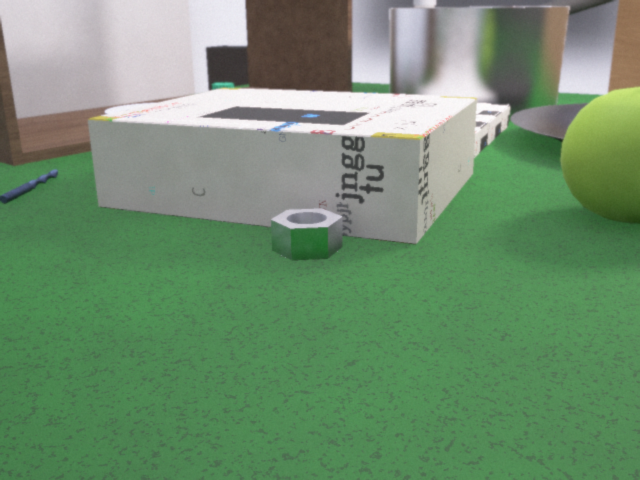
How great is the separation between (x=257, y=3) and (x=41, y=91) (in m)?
0.356

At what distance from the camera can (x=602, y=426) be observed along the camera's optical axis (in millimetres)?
203

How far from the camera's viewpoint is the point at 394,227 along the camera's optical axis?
1.174 ft

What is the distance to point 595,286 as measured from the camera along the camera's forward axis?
11.88 inches

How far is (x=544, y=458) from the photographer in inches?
7.43

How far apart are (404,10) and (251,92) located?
284 mm

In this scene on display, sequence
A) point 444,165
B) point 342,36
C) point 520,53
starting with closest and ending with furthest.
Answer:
point 444,165
point 520,53
point 342,36

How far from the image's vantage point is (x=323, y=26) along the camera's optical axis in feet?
2.838

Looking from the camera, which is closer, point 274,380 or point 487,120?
point 274,380

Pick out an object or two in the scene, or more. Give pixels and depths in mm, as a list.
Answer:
- nut (307, 235): 333 mm
- pot (482, 52): 694 mm

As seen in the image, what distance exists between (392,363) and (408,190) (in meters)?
0.131

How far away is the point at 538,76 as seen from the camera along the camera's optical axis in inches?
28.17

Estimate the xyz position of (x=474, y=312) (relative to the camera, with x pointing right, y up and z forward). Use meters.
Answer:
(0.064, -0.030, 0.278)

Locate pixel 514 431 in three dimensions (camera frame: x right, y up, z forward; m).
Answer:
(0.058, -0.057, 0.201)

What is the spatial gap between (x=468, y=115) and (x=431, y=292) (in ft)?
0.647

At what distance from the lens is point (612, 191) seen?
0.359 m

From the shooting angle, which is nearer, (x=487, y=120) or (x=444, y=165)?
(x=444, y=165)

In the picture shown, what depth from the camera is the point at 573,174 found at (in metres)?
0.376
